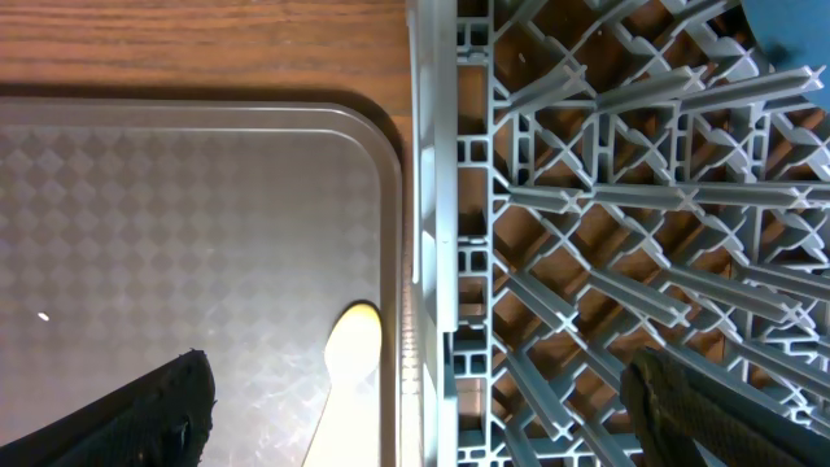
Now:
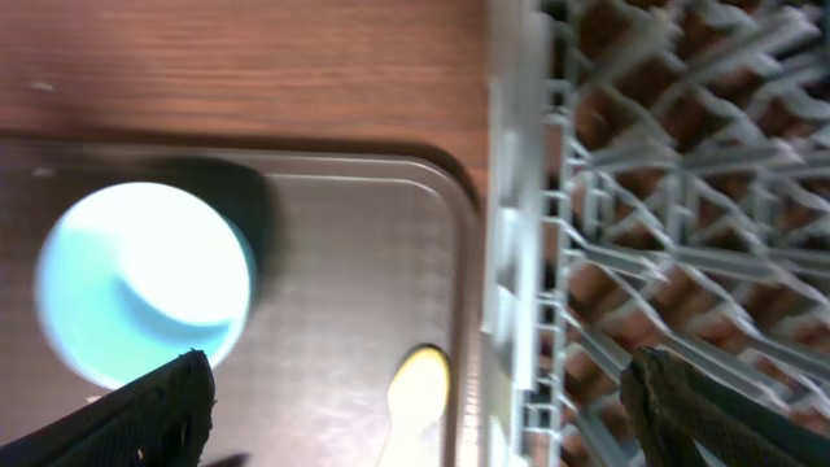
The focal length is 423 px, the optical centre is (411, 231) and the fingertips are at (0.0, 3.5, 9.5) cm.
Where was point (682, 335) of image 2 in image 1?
[607, 273]
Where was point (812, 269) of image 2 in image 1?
[719, 200]
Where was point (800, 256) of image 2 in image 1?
[709, 188]
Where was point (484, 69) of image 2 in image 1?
[404, 6]
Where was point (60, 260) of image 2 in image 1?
out of view
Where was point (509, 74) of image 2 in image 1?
[423, 10]
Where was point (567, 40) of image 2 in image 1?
out of view
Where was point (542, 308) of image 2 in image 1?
[472, 254]
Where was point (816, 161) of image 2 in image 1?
[721, 97]
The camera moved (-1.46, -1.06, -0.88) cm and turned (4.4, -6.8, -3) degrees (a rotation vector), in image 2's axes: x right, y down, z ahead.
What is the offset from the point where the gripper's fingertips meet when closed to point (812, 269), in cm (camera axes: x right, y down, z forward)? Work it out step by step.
In image 1: (719, 200)
Lens distortion: small
Corrected for the turn = (719, 200) rotated by (-4.4, 6.8, 3) degrees = (804, 250)
Shift in y = 250 - 269 = -19 px
Pixels from centre = 250 - 231 = 19 px
Depth = (focal length * move down - pixels from centre * move ahead) / shift = (423 * (-1.06) - 19 * (-0.88)) / (-19) = (-448.38 - (-16.72)) / (-19) = -431.66 / (-19) = 22.7 cm
Right of the camera ≈ 21.8 cm
Down from the camera ≈ 2.1 cm
Offset = (right, down, depth) - fingertips = (21.8, 2.1, 22.7) - (0.0, 3.5, 9.5) = (21.8, -1.4, 13.2) cm
Between the fingers? no
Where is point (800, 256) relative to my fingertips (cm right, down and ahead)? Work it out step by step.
In image 1: (709, 188)
Lens distortion: small
Corrected for the turn = (709, 188) rotated by (-4.4, 6.8, 3) degrees = (791, 237)
Shift in y = 237 - 256 = -19 px
Pixels from centre = 237 - 231 = 6 px
Depth = (focal length * move down - pixels from centre * move ahead) / shift = (423 * (-1.06) - 6 * (-0.88)) / (-19) = (-448.38 - (-5.28)) / (-19) = -443.1 / (-19) = 23.3 cm
Right of the camera ≈ 21.8 cm
Down from the camera ≈ 1.4 cm
Offset = (right, down, depth) - fingertips = (21.8, 1.4, 23.3) - (0.0, 3.5, 9.5) = (21.8, -2.1, 13.8) cm
Between the fingers? no
